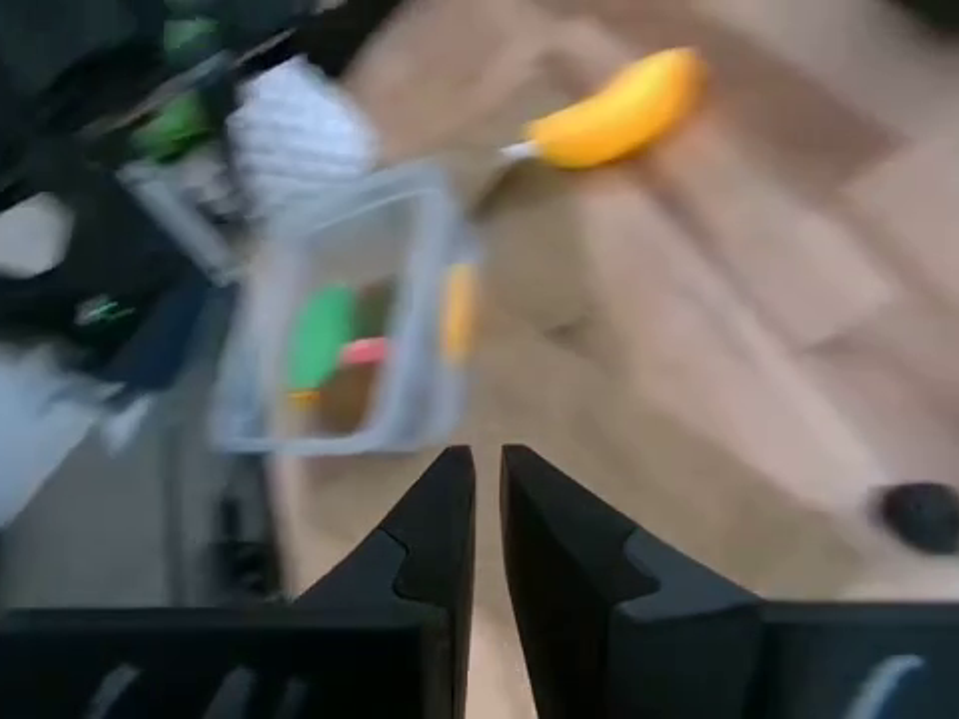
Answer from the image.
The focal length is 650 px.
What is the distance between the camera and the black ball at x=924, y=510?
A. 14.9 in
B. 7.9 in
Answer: B
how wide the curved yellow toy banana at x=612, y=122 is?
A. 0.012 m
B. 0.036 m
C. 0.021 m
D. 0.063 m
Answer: B
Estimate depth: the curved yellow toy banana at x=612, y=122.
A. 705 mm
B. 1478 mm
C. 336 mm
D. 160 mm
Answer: C
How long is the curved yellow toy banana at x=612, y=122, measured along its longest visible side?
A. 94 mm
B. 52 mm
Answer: A
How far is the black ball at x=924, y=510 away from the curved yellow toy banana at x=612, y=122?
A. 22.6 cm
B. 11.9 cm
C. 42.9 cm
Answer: A
